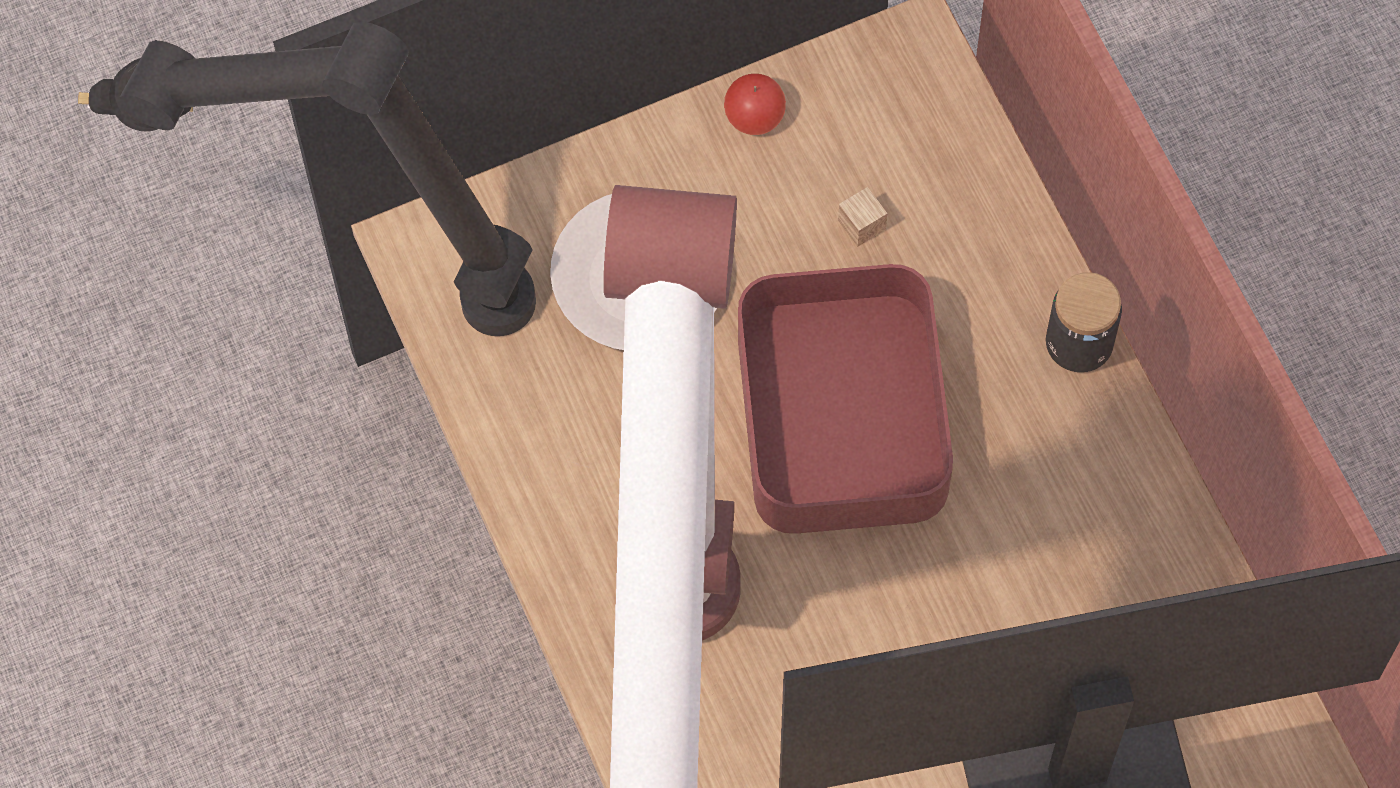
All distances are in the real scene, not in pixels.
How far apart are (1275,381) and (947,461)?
1.135 ft

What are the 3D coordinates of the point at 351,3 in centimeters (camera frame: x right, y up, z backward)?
(-46.2, 51.7, -473.3)

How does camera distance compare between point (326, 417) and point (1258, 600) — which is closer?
point (1258, 600)

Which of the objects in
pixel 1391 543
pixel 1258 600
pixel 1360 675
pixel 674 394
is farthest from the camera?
pixel 1391 543

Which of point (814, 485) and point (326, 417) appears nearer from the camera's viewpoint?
point (814, 485)

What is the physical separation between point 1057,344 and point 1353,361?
0.89m

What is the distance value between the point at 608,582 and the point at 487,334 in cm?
30.8

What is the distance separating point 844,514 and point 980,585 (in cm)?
16.1

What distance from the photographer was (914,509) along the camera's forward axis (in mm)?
3695

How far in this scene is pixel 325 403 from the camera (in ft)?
14.81

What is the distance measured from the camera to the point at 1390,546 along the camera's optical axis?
4.43 m

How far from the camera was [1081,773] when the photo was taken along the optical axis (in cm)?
356.7

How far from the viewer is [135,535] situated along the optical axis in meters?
4.45

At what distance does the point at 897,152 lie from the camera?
3.90 metres

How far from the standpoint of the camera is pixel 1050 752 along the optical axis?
142.79 inches

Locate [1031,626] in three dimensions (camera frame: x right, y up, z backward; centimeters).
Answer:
(29.6, -20.8, -319.3)

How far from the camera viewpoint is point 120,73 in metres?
3.60
